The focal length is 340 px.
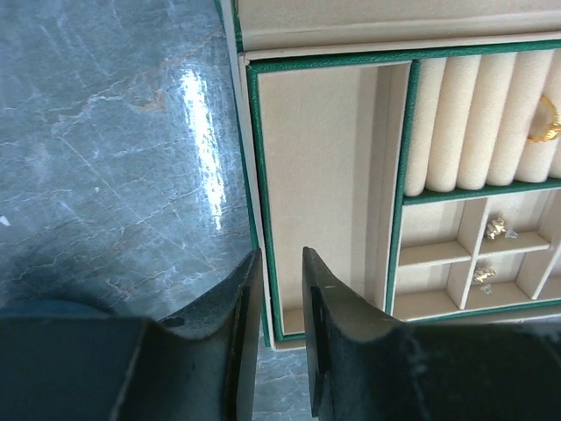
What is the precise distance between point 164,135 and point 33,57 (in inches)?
2.80

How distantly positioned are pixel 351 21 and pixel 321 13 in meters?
0.012

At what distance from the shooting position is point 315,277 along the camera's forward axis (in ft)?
0.361

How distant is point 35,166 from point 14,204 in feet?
0.106

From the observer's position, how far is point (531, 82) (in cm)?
14.8

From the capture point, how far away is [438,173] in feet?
0.542

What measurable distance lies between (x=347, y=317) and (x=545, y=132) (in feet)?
0.474

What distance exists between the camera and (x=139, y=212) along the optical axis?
0.724 feet

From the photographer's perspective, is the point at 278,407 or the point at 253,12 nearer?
the point at 253,12

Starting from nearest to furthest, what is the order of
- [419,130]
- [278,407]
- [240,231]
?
[419,130] → [240,231] → [278,407]

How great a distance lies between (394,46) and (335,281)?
9.1cm

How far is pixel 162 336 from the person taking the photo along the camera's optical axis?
0.133 ft

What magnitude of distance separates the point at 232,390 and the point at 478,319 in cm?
19.3

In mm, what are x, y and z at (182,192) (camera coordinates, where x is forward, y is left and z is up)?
(217, 65, 12)

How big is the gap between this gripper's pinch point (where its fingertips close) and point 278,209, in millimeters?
37

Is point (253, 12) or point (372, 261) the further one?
point (372, 261)

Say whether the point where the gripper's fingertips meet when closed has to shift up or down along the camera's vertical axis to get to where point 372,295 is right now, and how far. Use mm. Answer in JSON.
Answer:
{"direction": "down", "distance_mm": 35}

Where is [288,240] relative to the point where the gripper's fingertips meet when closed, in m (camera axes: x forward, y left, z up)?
(0.043, -0.003, 0.002)

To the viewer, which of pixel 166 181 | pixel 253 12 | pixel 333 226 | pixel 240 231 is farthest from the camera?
pixel 240 231

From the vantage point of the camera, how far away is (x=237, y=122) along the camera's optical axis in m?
0.199

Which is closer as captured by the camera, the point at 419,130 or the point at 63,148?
the point at 419,130

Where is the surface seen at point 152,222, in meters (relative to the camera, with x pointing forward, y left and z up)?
(0.225, 0.088, -0.007)

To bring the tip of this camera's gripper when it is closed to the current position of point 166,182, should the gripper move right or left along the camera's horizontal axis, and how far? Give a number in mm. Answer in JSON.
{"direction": "left", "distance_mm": 72}

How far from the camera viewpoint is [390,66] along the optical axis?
0.479 feet

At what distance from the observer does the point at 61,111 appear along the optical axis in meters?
0.186

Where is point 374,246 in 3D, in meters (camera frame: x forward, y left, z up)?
(0.200, -0.052, -0.020)

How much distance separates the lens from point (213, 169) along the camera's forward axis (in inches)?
8.33
